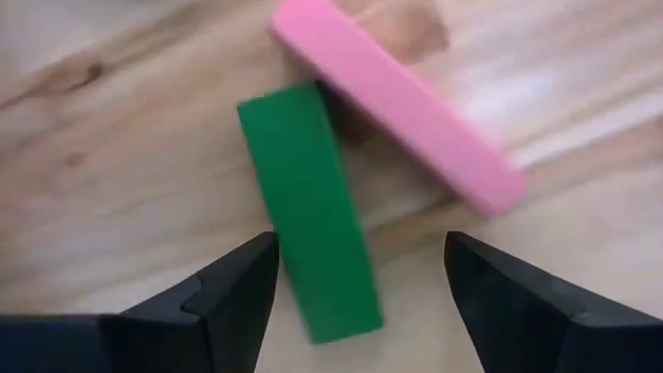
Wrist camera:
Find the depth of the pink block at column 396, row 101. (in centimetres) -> 8.8 cm
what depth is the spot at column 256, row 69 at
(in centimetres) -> 11.0 cm
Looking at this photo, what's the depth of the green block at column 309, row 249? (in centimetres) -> 10.2 cm
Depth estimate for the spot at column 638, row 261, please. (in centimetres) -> 11.6 cm
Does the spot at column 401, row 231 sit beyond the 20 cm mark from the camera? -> no
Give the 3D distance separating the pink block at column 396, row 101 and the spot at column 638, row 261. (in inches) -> 4.1 in
